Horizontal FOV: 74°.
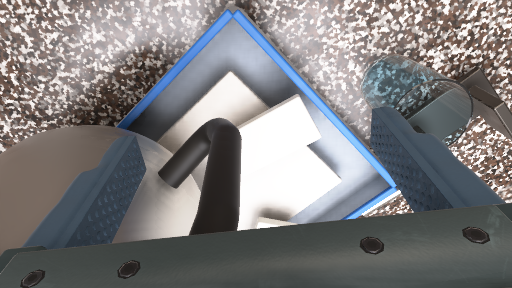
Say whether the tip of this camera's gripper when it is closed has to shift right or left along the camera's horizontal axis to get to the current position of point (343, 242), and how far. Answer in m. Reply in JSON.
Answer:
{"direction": "right", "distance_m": 0.019}

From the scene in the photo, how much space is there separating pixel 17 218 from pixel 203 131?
124 millimetres

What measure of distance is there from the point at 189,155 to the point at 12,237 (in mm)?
119

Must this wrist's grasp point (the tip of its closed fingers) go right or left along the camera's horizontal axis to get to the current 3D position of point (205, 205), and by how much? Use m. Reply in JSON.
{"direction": "left", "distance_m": 0.022}

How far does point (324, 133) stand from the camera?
38.1 cm

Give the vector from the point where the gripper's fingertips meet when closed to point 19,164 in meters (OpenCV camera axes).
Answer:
(-0.155, 0.015, 0.059)

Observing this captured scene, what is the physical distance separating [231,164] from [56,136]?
0.551 feet

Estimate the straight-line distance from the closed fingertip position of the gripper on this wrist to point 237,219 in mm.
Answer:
38

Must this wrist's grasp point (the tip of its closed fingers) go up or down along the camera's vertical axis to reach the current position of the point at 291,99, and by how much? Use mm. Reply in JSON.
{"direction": "up", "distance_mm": 39}

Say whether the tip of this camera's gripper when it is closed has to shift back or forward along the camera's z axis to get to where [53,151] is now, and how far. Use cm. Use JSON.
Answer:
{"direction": "forward", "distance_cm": 7.7}

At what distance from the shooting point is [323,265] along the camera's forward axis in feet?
0.217

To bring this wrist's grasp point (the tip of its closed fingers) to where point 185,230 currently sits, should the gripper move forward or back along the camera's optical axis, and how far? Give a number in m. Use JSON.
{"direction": "forward", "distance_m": 0.087}

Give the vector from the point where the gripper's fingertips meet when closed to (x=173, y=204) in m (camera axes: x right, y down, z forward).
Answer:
(-0.062, 0.048, 0.092)

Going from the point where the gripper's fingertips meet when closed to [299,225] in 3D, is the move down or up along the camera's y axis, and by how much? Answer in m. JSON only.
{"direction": "down", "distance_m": 0.020}

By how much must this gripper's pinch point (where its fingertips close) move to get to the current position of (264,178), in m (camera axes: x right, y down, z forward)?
(0.010, 0.041, 0.220)

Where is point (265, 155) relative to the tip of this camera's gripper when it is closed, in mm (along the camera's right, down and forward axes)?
(10, 13, 175)

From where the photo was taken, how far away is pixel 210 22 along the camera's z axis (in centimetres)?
32.7

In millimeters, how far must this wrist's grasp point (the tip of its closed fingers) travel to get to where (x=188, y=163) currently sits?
108

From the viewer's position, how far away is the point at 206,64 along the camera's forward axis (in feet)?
1.118

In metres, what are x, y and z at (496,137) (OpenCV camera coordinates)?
(0.280, -0.008, 0.396)
